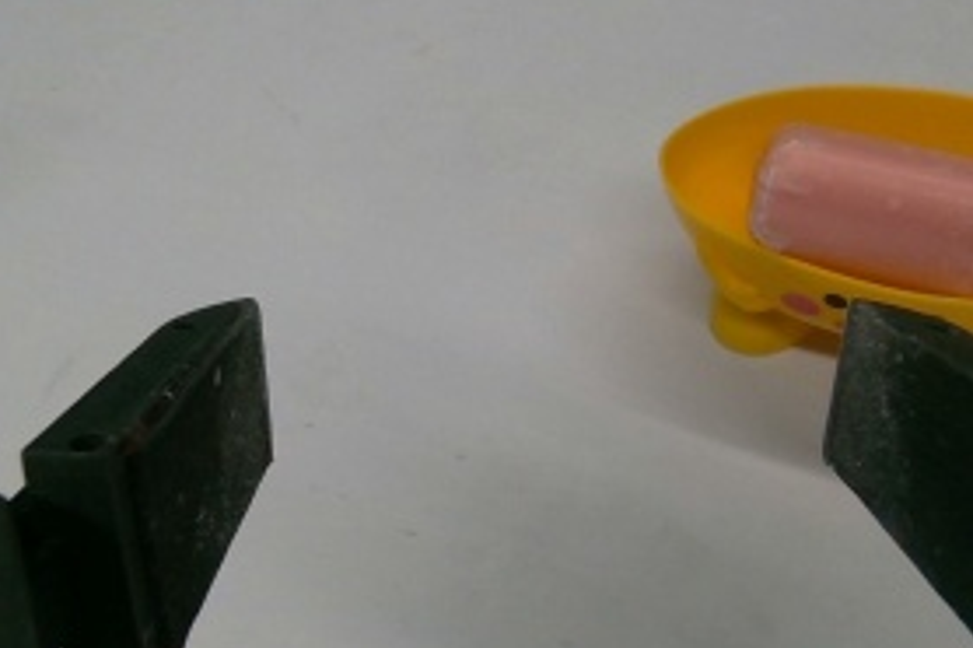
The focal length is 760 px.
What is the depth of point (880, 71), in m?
0.304
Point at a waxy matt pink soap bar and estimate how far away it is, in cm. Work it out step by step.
Location: (932, 215)
Edges: (923, 287), (949, 157)
Apparent span = sqrt((949 - 923)**2 + (287 - 157)**2) = 133 px
Real span ~ 3.1 cm
Distance from the camera = focal length * real span / apparent span = 760 * 3.1 / 133 = 17.7 cm
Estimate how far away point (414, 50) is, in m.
0.370
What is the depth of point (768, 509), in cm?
20.7
